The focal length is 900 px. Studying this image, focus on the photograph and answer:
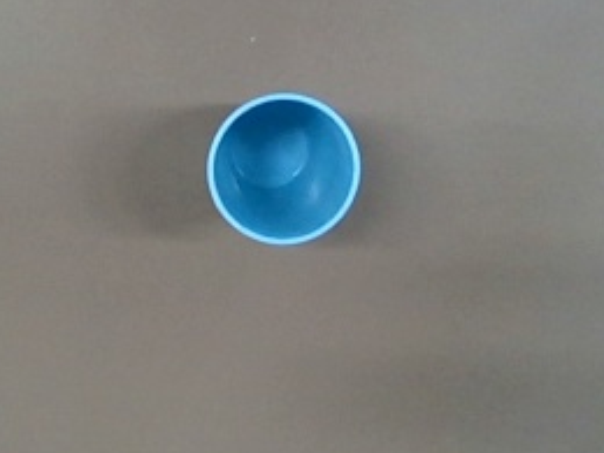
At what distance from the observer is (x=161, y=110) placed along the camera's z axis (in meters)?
0.554

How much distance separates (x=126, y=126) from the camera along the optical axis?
1.818ft

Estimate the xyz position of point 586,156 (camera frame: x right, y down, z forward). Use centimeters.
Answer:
(17.9, -4.5, 58.8)

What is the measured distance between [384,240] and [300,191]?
73mm

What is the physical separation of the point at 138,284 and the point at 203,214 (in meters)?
0.062

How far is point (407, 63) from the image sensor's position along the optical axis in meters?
0.565

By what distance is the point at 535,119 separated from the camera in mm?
580

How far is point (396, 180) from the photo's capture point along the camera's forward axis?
0.579 m

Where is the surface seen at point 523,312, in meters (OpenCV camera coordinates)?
(0.143, 0.055, 0.604)

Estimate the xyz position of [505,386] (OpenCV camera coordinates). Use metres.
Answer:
(0.132, 0.105, 0.613)

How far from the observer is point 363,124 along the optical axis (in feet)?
1.868

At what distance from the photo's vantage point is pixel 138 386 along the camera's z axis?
1.929 feet

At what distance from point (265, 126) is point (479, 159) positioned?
5.45 inches

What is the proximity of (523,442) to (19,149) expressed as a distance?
383 mm

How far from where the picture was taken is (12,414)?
583 millimetres

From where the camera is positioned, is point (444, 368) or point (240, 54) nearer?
point (240, 54)

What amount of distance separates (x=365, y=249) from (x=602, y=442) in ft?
0.687

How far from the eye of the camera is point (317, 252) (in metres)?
0.583

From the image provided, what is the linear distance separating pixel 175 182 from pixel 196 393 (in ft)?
0.463
